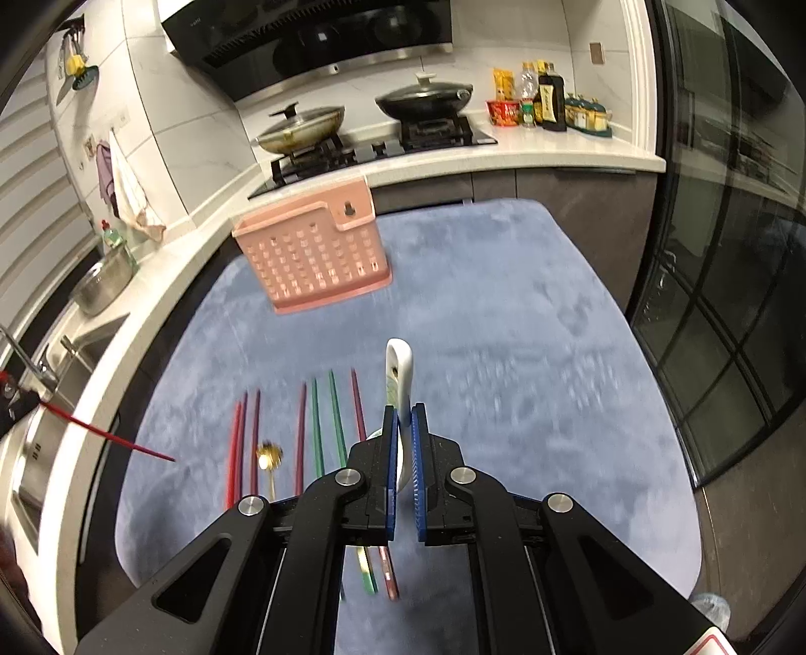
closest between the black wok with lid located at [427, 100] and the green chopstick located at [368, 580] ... the green chopstick
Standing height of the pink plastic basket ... 14.7 cm
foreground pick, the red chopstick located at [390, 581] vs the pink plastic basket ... the red chopstick
